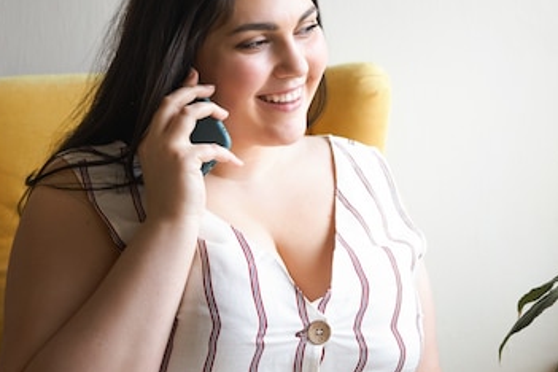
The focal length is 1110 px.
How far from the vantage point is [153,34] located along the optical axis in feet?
4.85

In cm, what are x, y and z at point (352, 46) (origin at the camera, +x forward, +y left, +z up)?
(207, -14, 26)

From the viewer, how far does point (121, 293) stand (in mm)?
1362

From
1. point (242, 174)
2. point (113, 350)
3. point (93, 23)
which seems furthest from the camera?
point (93, 23)

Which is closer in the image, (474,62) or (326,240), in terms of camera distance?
(326,240)

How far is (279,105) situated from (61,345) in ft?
1.39

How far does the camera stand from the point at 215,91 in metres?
1.51

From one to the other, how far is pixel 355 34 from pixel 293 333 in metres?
0.78

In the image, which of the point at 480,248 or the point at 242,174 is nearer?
the point at 242,174

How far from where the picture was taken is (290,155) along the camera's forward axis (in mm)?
1672

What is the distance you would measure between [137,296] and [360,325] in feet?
1.04

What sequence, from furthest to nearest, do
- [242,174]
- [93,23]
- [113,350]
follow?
[93,23] → [242,174] → [113,350]

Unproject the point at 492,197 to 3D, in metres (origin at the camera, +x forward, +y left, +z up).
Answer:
(2.14, -0.41, -0.02)

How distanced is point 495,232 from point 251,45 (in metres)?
0.87

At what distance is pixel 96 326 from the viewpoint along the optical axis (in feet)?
4.44

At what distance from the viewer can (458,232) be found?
2153mm

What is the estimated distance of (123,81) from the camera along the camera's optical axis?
1.52 meters

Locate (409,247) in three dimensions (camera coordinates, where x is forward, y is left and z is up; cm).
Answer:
(165, -19, -9)

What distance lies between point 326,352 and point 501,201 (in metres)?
0.79

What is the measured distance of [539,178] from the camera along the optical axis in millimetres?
2130

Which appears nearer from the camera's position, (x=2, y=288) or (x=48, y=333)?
(x=48, y=333)

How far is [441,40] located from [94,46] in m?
0.65

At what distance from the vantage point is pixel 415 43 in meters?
2.07
